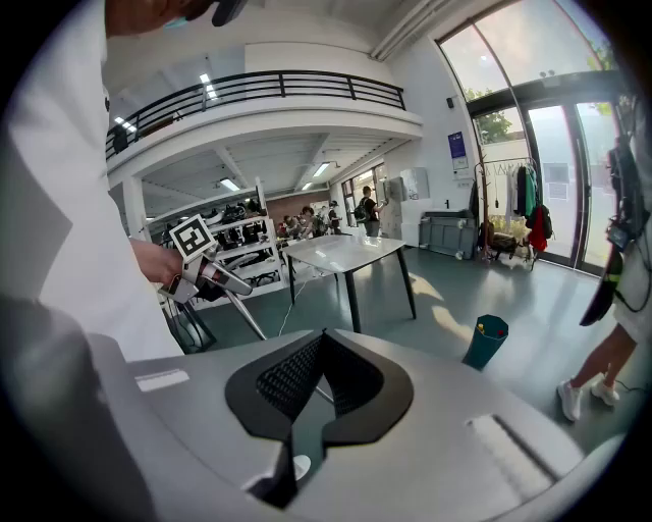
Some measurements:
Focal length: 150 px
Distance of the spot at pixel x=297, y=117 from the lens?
1706 mm
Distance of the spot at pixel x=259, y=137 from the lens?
1769 mm
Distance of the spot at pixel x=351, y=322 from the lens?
1330 mm
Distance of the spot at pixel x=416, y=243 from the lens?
2872 mm
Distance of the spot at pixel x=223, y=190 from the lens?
4078 mm
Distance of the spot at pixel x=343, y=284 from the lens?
2060 mm
